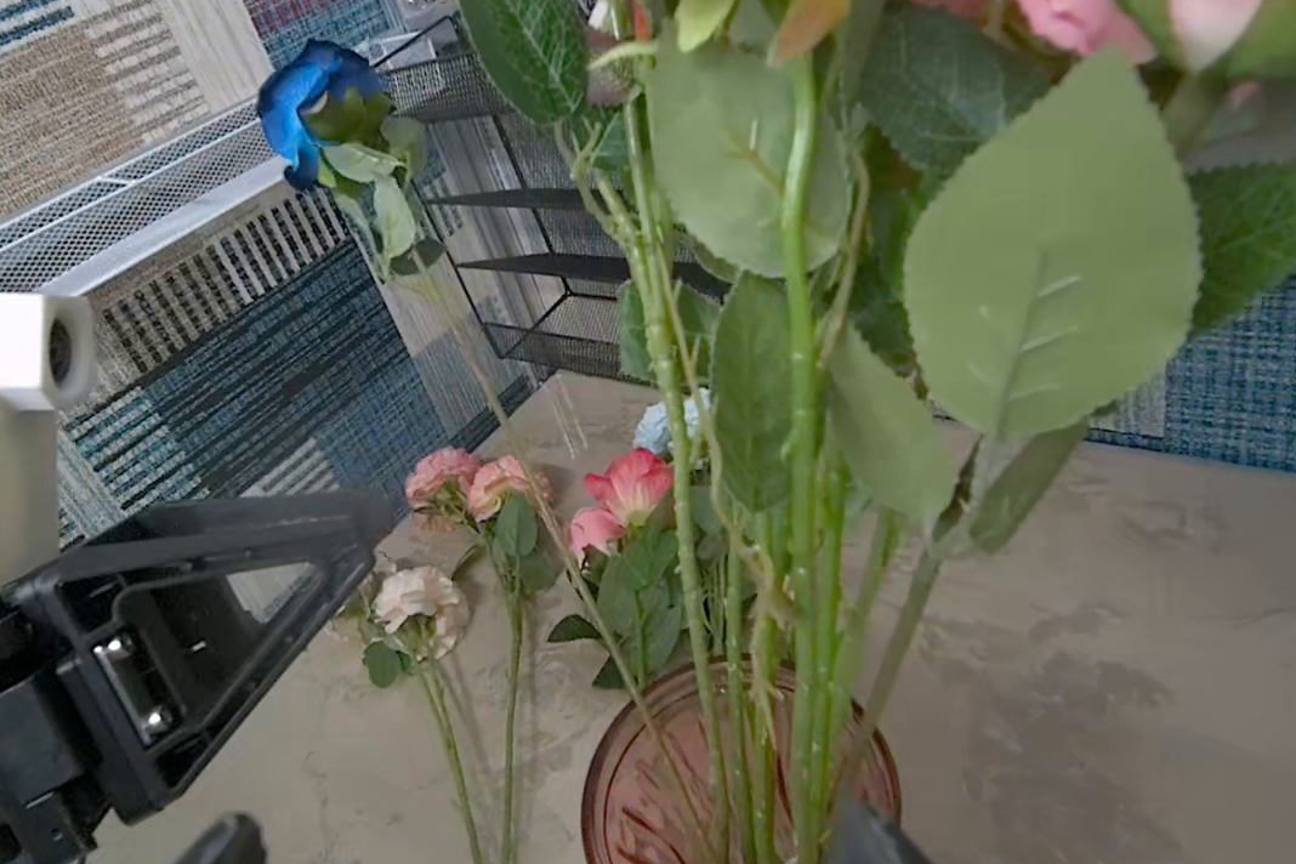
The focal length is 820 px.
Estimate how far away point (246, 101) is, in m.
0.76
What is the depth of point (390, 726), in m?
0.64
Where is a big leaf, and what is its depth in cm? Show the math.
Location: (1052, 267)
Edge pixels: (969, 159), (1150, 374)
Span in the image = sqrt((1150 - 969)**2 + (374 - 159)**2) = 281 px
Physical span ~ 4.9 cm
Distance = focal length * physical span / span in the image = 820 * 4.9 / 281 = 14.3 cm
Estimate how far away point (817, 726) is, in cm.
25.7
